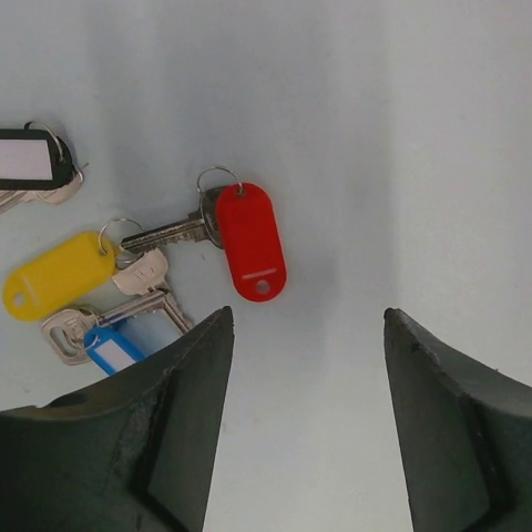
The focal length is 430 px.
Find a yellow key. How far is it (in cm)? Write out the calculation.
Pixel: (72, 268)
Opposite edges: (5, 307), (114, 246)
Apparent size = sqrt((114 - 5)^2 + (307 - 246)^2) = 125 px
Real size ≈ 4.9 cm
Distance from the camera = focal length * real size / apparent size = 430 * 4.9 / 125 = 16.9 cm
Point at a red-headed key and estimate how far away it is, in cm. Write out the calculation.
Pixel: (245, 210)
Opposite edges: (237, 184), (266, 300)
Apparent size = sqrt((266 - 237)^2 + (300 - 184)^2) = 120 px
Real size ≈ 4.8 cm
Distance from the camera = focal length * real size / apparent size = 430 * 4.8 / 120 = 17.2 cm
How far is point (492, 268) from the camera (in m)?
0.19
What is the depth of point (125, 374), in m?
0.09
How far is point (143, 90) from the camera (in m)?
0.16
